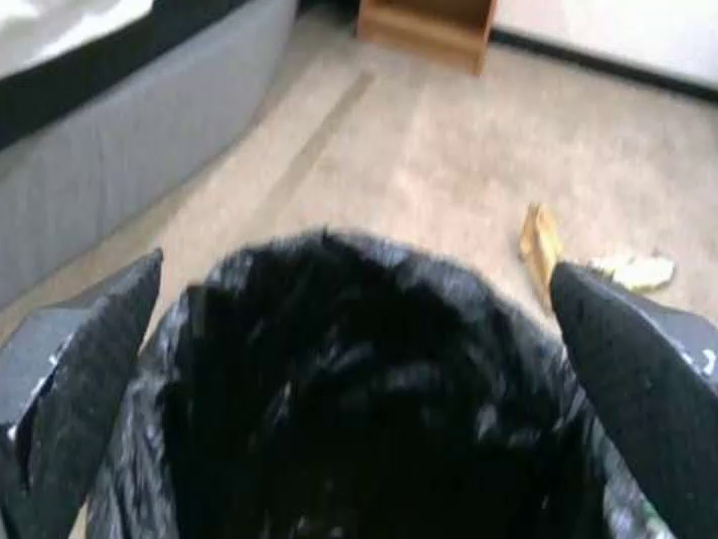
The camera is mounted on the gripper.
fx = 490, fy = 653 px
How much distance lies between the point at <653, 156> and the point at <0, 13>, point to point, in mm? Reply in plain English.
Straight-line distance, the point at <653, 156> to the point at <0, 13>: 1423 millimeters.
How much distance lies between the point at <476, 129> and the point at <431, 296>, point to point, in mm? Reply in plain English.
Straight-line distance, the point at <476, 129> to the point at <431, 296>: 998 millimeters.
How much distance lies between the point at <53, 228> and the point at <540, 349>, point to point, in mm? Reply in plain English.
Straight-line distance, the point at <53, 228> to the point at <540, 349>: 607 millimeters.
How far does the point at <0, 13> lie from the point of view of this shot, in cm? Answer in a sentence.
The point at <0, 13> has a depth from the camera of 39.4 centimeters.
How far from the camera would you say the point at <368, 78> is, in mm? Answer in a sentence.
The range from the camera to the point at <368, 78> is 1370 millimeters.
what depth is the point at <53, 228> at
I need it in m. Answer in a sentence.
The camera sees the point at <53, 228> at a depth of 0.622 meters.
